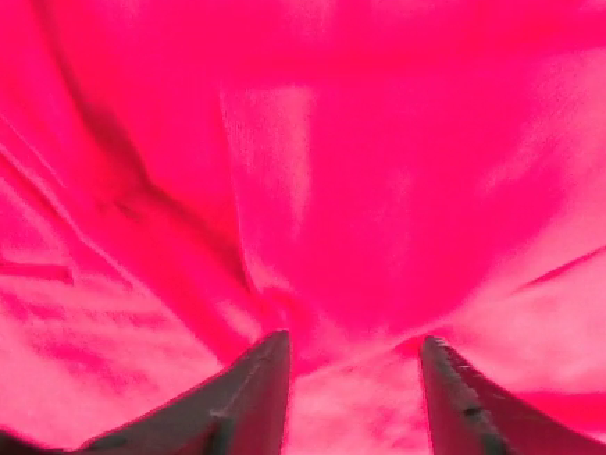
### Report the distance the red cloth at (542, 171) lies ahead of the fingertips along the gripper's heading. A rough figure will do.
0.05 meters

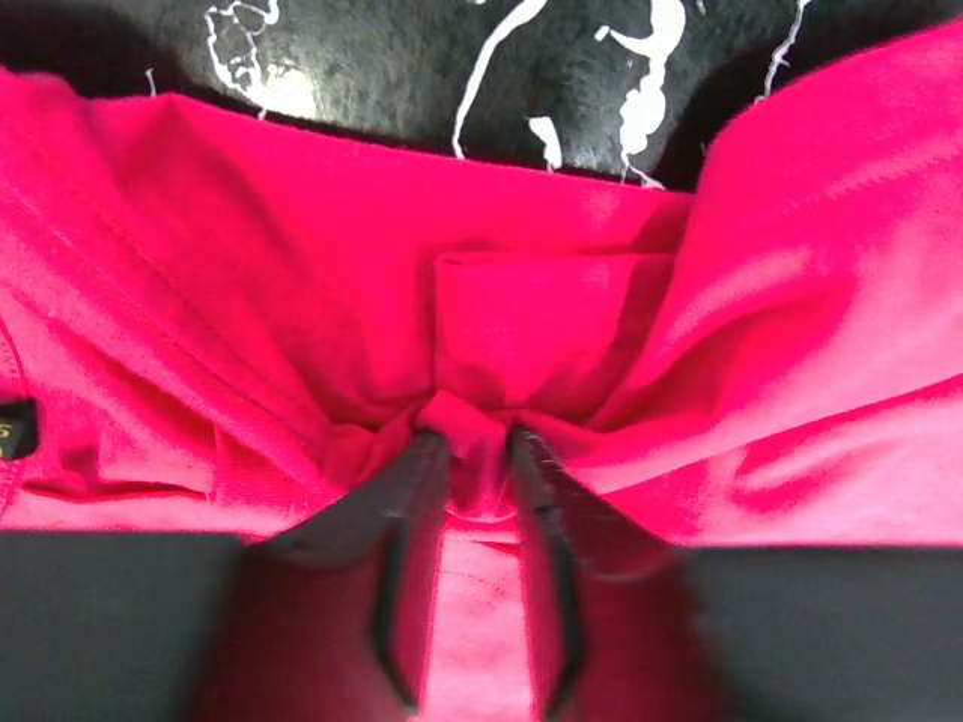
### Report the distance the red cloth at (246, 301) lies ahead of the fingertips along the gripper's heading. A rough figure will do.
0.01 meters

